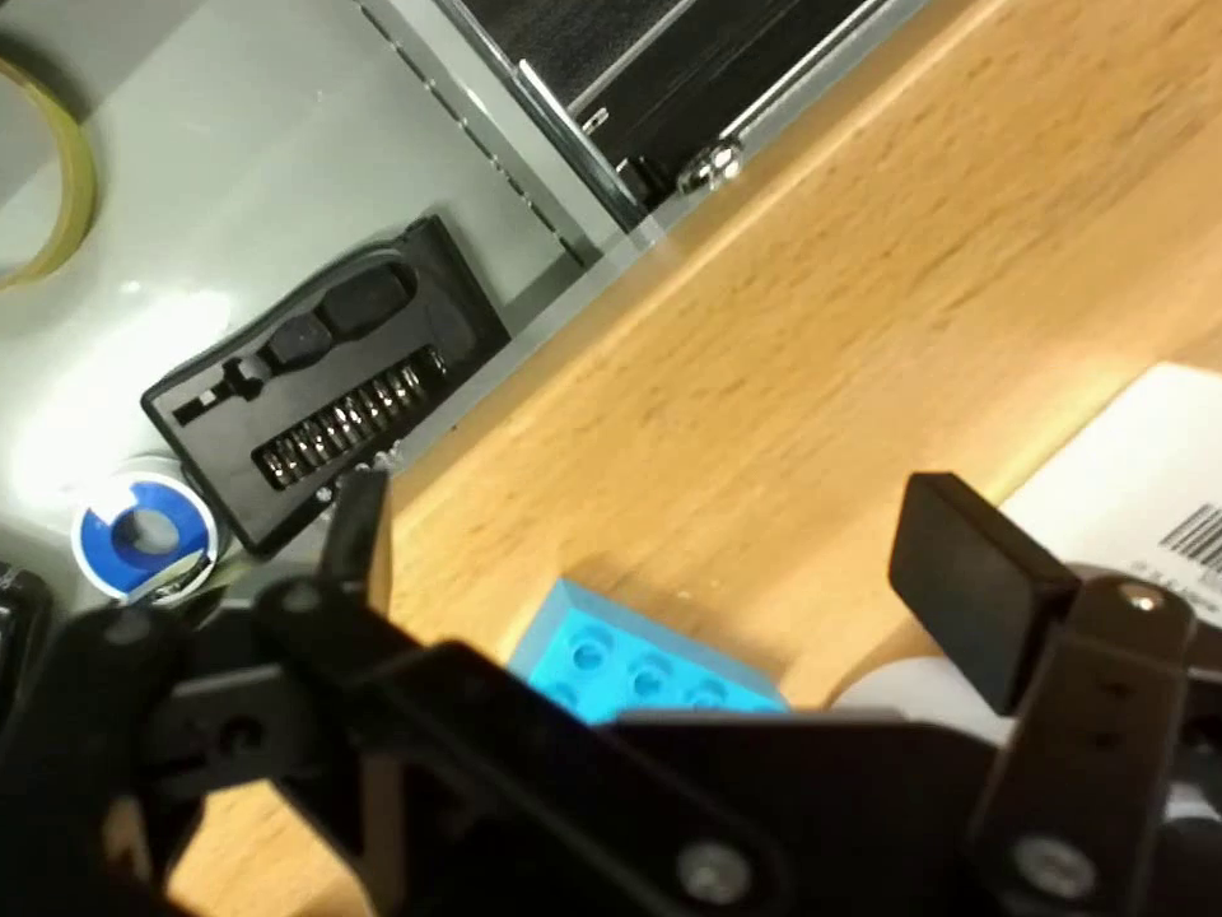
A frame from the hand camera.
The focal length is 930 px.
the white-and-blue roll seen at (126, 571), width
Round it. 6cm.
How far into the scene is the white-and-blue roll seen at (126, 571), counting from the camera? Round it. 36cm.
